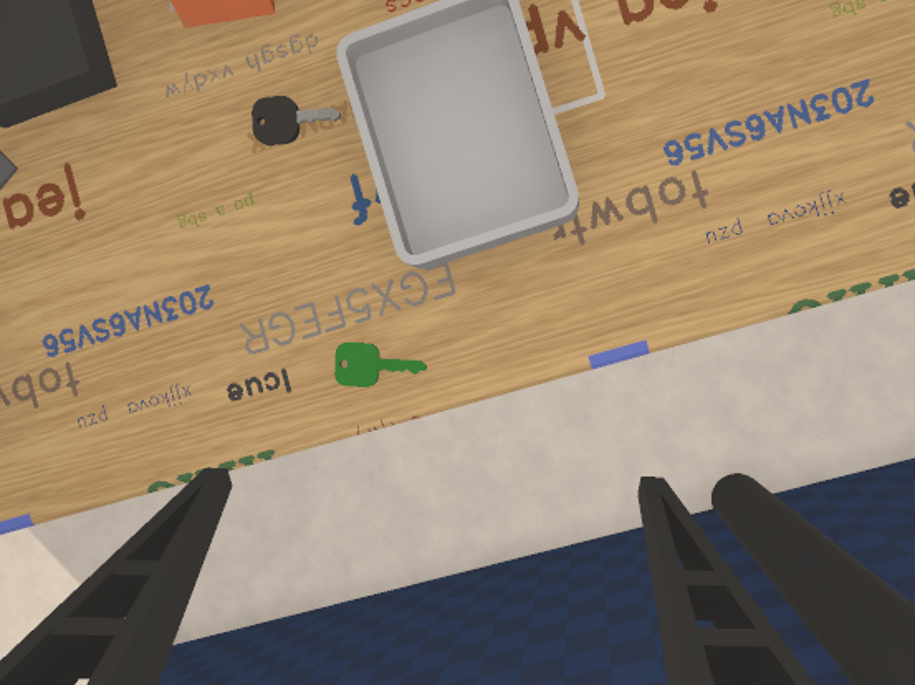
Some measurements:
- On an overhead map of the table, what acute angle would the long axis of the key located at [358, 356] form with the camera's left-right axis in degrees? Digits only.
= 2
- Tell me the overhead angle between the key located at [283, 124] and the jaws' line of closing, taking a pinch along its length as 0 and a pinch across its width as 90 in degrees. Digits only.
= 4
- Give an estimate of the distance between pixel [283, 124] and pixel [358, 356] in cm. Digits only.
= 11.3
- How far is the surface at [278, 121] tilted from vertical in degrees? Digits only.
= 90
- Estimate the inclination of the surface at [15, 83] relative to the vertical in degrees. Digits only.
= 90
